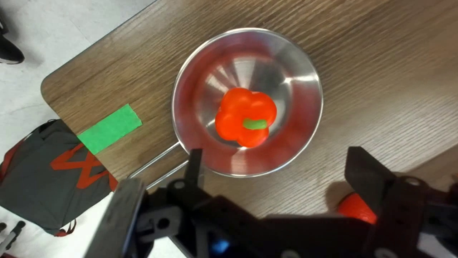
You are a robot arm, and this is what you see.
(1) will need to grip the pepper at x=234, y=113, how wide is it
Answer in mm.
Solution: 48 mm
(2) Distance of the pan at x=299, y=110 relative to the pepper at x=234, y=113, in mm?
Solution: 73 mm
